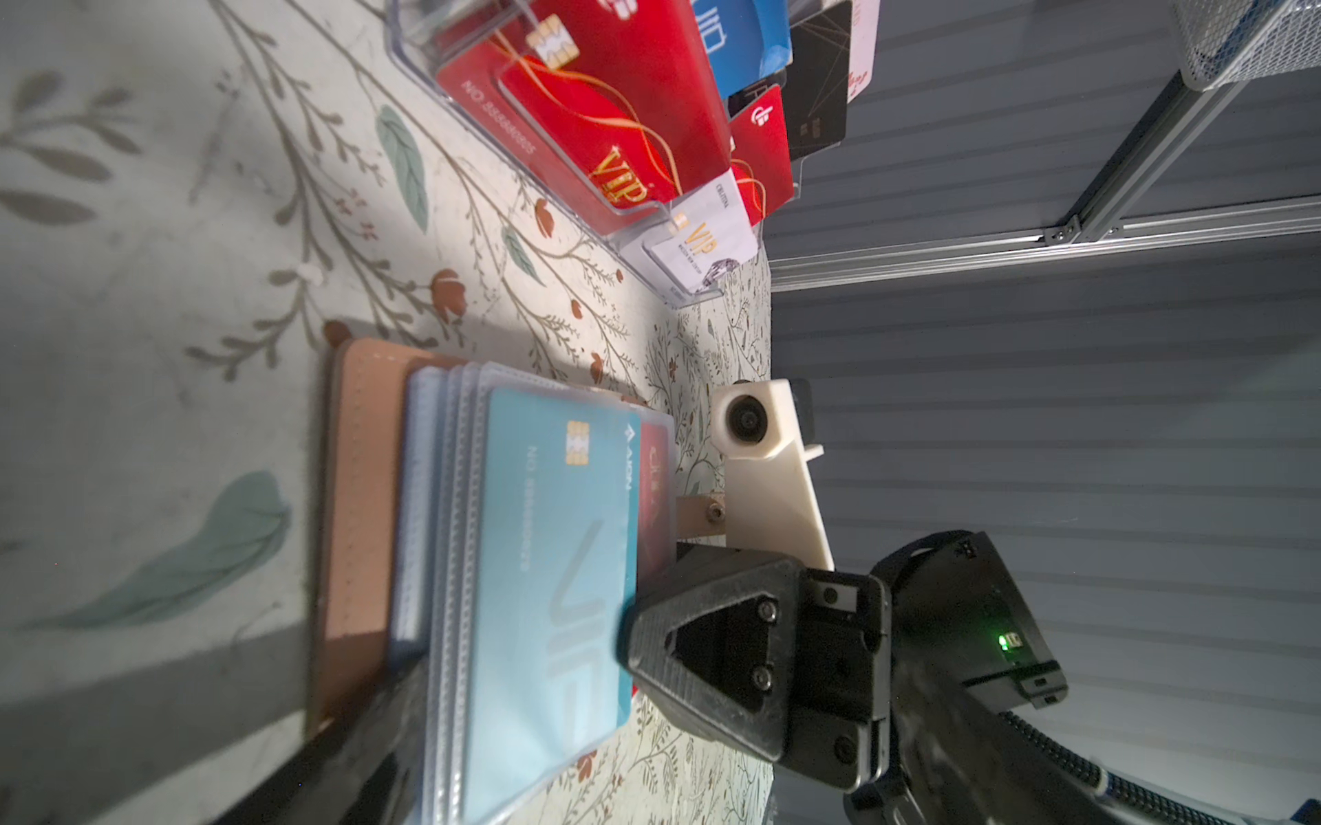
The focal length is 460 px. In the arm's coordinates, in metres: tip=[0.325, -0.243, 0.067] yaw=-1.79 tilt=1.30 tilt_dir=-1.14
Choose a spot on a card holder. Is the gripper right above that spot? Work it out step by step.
Card holder: at (357, 499)
Where the gripper would land: (513, 662)
Offset right in the image: about -0.031 m
Offset up in the image: about 0.035 m
Image right, in the arm's axes = (cos(yaw), sin(yaw)) = (cos(-1.79), sin(-1.79)) = (-0.217, -0.976)
Image up, in the arm's axes = (-sin(yaw), cos(yaw)) = (0.976, -0.217)
Move = offset right * image right + offset up * image up = -0.031 * (-0.217, -0.976) + 0.035 * (0.976, -0.217) = (0.041, 0.023) m
Goal = tip + move = (0.325, -0.243) + (0.041, 0.023) = (0.366, -0.220) m
Distance to move = sqrt(0.041^2 + 0.023^2) = 0.047 m
Lined up (within 0.02 m)? 0.047 >= 0.02, so no
